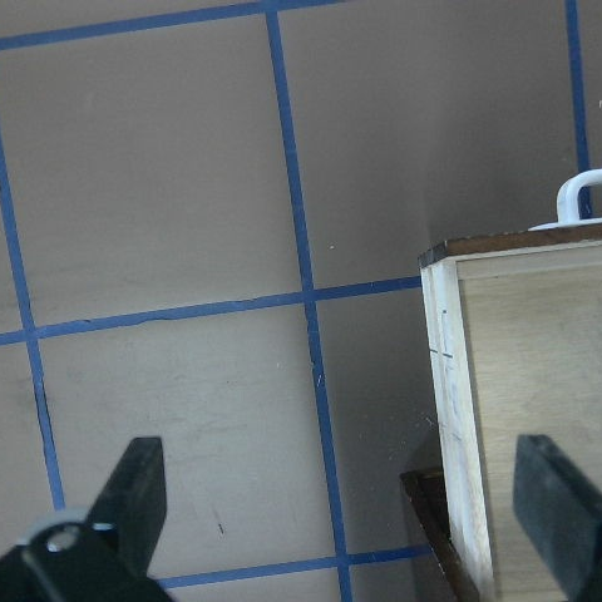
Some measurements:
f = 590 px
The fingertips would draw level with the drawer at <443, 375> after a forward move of 7.9 in.
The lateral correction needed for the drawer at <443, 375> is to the right.
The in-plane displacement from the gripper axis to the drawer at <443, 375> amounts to 2.9 in right and 2.0 in down.
